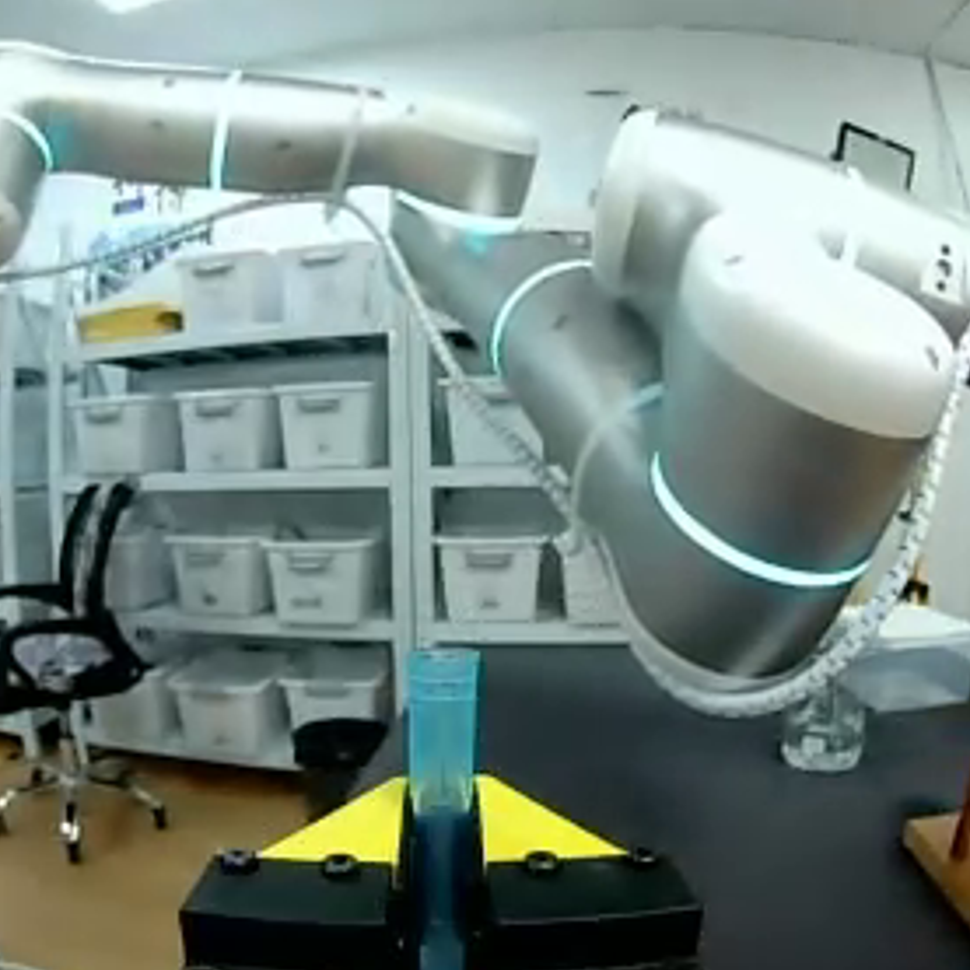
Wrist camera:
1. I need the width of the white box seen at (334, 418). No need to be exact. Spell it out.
Twenty-nine centimetres.
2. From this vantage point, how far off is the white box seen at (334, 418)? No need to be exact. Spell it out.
Two hundred centimetres.
